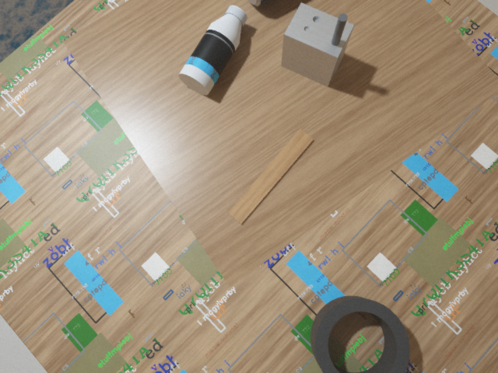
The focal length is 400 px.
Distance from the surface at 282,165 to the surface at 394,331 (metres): 0.242 m
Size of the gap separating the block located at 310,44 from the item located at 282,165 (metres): 0.074 m
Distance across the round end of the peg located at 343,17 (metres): 0.010 m
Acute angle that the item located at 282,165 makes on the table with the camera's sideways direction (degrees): 50°
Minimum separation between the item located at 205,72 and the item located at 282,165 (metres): 0.126 m
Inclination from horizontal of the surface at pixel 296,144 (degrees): 0°
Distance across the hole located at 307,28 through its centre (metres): 0.008 m
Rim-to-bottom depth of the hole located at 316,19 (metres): 0.005 m
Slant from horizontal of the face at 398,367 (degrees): 0°
